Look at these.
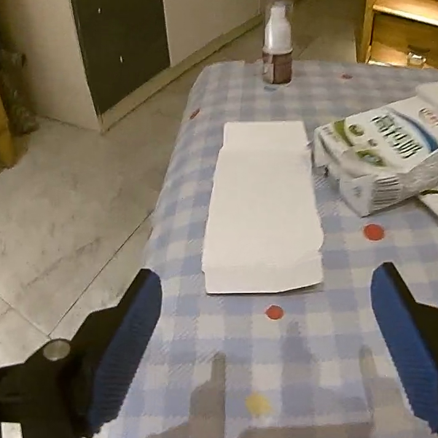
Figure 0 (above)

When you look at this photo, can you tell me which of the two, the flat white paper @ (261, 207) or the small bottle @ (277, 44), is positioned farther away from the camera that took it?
small bottle

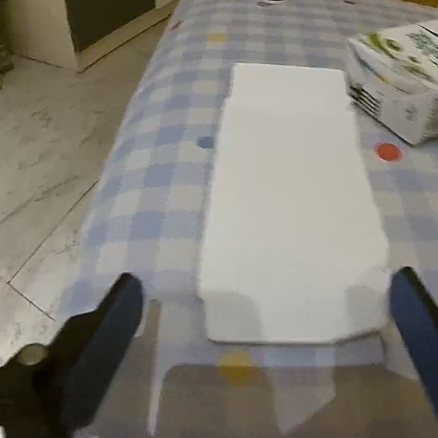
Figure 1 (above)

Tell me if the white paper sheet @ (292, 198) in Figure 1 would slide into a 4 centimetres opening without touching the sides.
no

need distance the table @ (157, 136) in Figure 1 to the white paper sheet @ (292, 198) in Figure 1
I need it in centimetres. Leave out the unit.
8.2

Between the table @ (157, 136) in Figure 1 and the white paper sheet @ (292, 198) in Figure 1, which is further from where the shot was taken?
table

